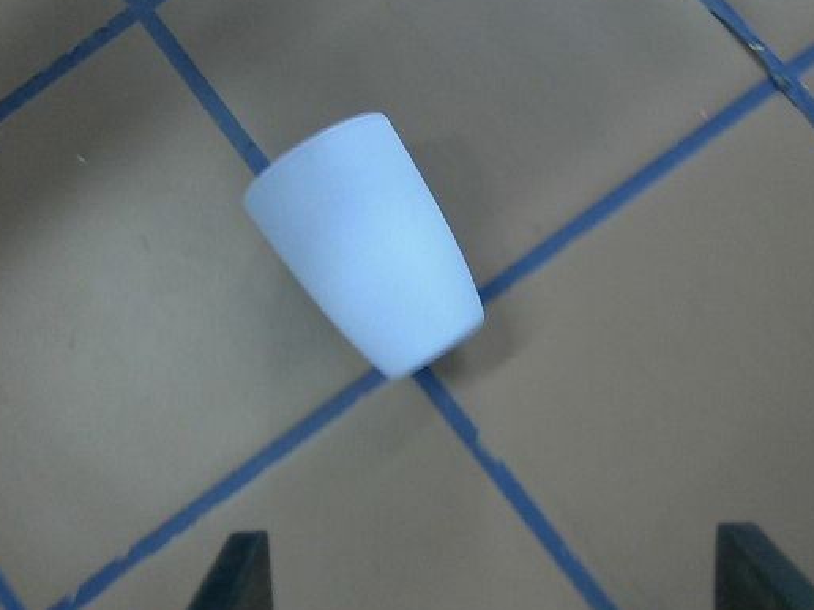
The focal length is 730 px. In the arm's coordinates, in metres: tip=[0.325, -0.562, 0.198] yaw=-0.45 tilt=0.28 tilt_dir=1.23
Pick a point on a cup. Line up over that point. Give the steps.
Cup: at (344, 207)
Going straight down, the gripper lands at: (476, 469)
Error right in the picture ≈ -0.053 m
Error up in the picture ≈ 0.113 m
Picture right, in the arm's axes = (cos(yaw), sin(yaw)) = (cos(-0.45), sin(-0.45)) = (0.900, -0.435)
Picture up, in the arm's axes = (-sin(yaw), cos(yaw)) = (0.435, 0.900)
Move = error right · picture right + error up · picture up = -0.053 · (0.900, -0.435) + 0.113 · (0.435, 0.900) = (0.001, 0.125) m
Target = tip + move = (0.325, -0.562) + (0.001, 0.125) = (0.326, -0.437) m
Distance to move = √(0.001² + 0.125²) = 0.125 m
Lined up already (within 0.02 m)? 0.125 ≥ 0.02, so no
